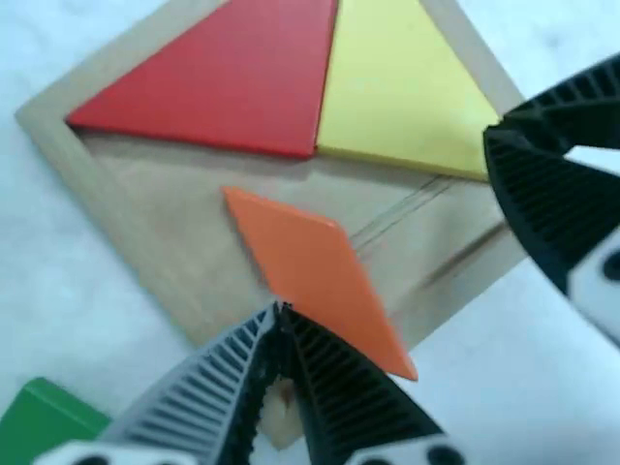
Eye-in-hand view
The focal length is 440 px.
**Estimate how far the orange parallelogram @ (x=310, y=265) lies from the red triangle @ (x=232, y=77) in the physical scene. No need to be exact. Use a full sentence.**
Going straight from the red triangle @ (x=232, y=77) to the orange parallelogram @ (x=310, y=265) covers 58 mm.

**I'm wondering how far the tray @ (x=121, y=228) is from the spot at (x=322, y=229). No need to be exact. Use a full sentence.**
The Euclidean distance from the spot at (x=322, y=229) to the tray @ (x=121, y=228) measures 58 mm.

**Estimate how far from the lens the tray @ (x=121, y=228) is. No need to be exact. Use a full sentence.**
From the viewpoint of this photo, the tray @ (x=121, y=228) is 127 mm away.

